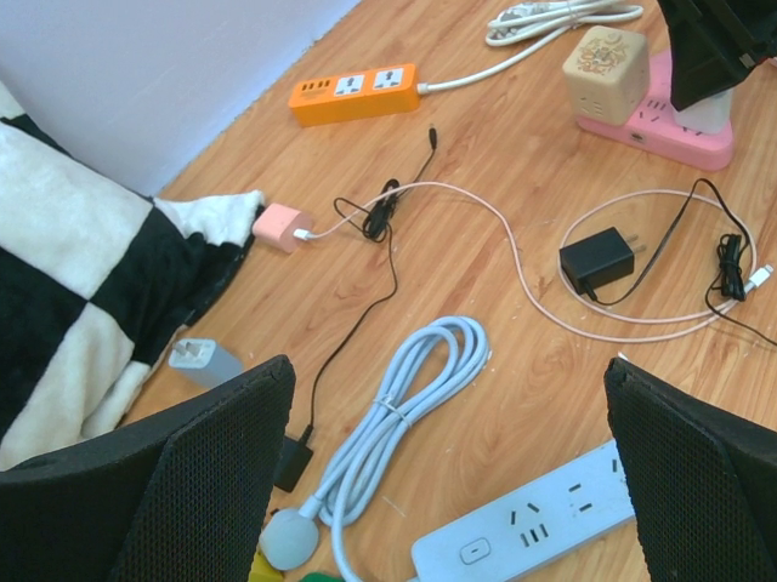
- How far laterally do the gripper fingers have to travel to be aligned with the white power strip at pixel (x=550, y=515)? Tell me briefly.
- That's 6.2 cm right.
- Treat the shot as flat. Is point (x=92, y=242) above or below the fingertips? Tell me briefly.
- In the shot, point (x=92, y=242) is above the fingertips.
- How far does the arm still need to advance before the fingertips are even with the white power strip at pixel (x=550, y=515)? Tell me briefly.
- Around 2.0 cm forward.
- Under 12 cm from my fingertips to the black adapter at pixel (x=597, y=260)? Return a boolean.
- false
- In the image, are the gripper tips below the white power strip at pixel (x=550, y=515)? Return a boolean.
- False.
